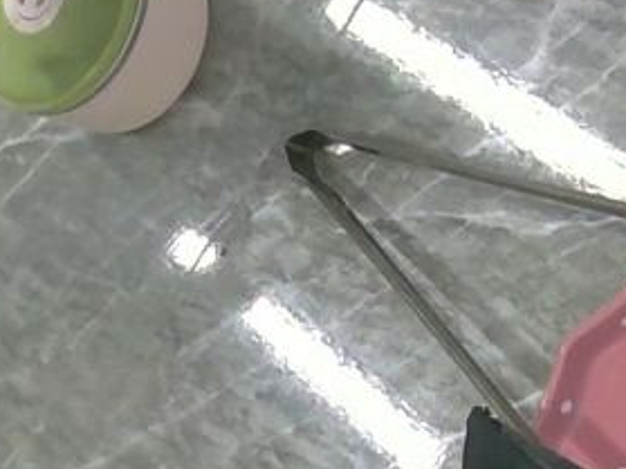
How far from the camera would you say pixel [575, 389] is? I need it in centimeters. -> It's roughly 36.0 cm from the lens.
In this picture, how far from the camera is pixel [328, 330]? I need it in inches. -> Estimated at 16.8 in.
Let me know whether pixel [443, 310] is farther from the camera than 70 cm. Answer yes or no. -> No
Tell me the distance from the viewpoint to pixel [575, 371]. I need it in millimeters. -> Around 358 mm.
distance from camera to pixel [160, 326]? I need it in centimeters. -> Roughly 47.2 cm from the viewpoint.
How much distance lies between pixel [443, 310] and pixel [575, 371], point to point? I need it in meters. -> Roughly 0.068 m.
